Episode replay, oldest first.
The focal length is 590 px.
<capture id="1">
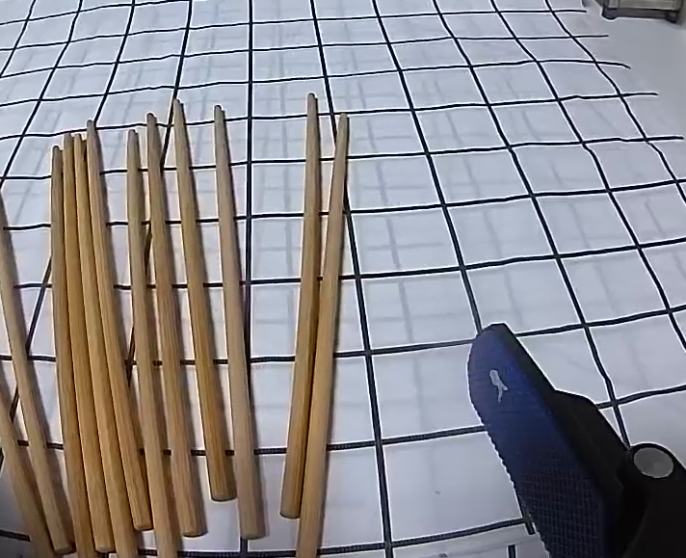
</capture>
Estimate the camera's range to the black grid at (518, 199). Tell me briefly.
Maybe 0.283 m.
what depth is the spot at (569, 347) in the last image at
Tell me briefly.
0.232 m from the camera.
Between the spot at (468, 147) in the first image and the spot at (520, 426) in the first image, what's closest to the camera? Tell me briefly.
Going with the spot at (520, 426) in the first image.
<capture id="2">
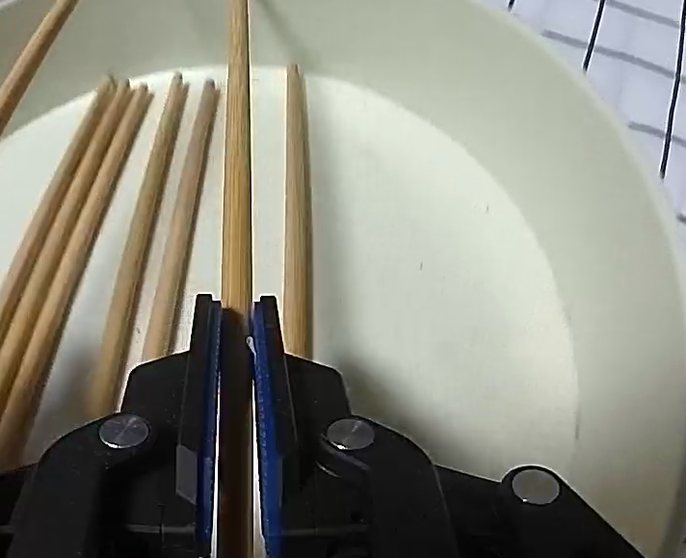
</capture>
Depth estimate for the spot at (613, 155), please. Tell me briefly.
0.137 m, roughly.
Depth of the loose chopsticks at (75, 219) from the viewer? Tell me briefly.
It's roughly 0.197 m from the lens.
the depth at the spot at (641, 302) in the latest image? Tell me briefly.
Roughly 0.130 m.
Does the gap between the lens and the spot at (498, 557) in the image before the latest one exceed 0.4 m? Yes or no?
no
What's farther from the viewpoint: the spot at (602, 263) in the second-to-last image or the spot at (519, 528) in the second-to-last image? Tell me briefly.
The spot at (602, 263) in the second-to-last image is further away.
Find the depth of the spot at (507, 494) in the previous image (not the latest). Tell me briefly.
I'd say 0.193 m.
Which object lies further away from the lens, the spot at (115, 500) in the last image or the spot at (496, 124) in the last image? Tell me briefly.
That's the spot at (496, 124) in the last image.
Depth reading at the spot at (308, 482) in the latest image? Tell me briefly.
Depth: 0.080 m.
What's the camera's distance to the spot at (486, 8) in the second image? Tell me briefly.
The spot at (486, 8) in the second image sits about 0.160 m away.
